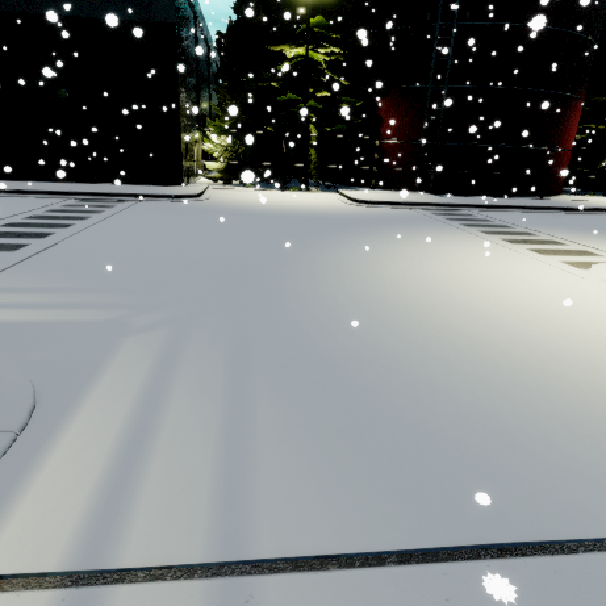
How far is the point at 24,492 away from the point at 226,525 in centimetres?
151

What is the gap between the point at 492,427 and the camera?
405 cm

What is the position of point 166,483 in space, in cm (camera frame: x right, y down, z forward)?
(-104, 137, 320)

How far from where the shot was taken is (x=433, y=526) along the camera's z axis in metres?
2.96

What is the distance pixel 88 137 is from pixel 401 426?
74.1 feet

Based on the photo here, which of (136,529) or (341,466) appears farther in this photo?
(341,466)

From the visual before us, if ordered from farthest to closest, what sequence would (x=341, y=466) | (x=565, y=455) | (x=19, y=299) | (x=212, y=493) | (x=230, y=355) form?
1. (x=19, y=299)
2. (x=230, y=355)
3. (x=565, y=455)
4. (x=341, y=466)
5. (x=212, y=493)

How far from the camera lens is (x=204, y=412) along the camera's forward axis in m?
4.08

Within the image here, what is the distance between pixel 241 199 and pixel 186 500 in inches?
730

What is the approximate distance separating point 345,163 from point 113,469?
83.6 feet

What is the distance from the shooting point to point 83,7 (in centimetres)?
1897

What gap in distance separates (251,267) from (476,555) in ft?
22.9

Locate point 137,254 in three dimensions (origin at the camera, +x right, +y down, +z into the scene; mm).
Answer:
(-3805, -1121, 9587)

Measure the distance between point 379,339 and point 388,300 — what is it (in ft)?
5.73

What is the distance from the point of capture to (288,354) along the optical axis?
17.3ft

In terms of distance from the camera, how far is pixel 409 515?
3034mm

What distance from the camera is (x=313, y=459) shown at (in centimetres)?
354

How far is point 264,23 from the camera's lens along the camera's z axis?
2471 cm

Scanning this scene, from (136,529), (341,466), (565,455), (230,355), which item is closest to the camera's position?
(136,529)

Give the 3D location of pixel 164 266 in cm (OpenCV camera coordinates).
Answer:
(-290, -78, 877)

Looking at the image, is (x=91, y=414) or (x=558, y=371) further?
(x=558, y=371)

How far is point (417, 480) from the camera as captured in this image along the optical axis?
3360mm

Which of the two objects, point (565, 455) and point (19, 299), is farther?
point (19, 299)
